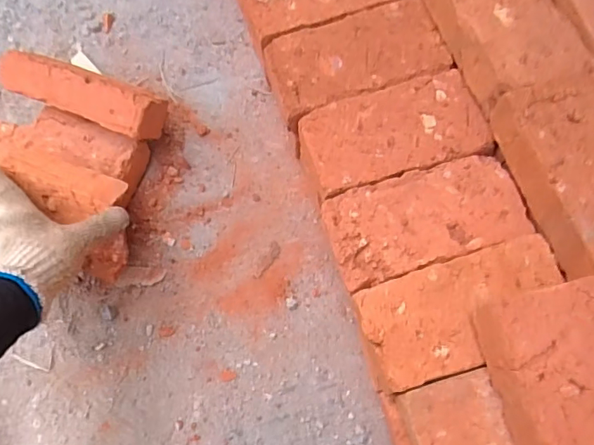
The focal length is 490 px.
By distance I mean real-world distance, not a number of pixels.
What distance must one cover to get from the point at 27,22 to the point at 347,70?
0.503 metres

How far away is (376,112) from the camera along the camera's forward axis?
556 millimetres

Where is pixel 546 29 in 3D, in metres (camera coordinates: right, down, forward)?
(0.250, -0.190, 0.526)

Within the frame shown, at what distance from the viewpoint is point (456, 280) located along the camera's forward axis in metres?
0.472

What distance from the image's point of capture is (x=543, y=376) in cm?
38.7

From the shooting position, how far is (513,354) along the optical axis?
0.395 meters

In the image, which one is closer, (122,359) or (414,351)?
(414,351)

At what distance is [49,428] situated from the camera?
0.514 metres

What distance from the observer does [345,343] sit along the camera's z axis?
21.88 inches

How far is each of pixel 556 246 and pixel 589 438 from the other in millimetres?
177

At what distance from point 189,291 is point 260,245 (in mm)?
105

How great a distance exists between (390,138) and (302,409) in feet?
1.028

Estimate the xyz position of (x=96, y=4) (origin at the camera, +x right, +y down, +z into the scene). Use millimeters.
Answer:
(-302, -323, 765)

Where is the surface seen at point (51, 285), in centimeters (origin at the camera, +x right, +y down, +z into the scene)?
(-22.0, 5.7, 42.2)

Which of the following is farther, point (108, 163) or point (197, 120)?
point (197, 120)

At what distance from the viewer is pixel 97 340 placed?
55.2 centimetres

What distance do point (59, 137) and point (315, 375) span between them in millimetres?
426

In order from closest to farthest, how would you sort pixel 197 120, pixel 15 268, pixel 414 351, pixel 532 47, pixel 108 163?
pixel 15 268, pixel 414 351, pixel 532 47, pixel 108 163, pixel 197 120

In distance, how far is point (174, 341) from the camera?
554mm

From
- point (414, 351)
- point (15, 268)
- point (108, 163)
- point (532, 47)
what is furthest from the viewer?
point (108, 163)

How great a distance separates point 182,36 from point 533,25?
0.461 metres

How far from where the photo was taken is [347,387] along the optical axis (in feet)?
1.755

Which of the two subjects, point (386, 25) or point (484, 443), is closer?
point (484, 443)
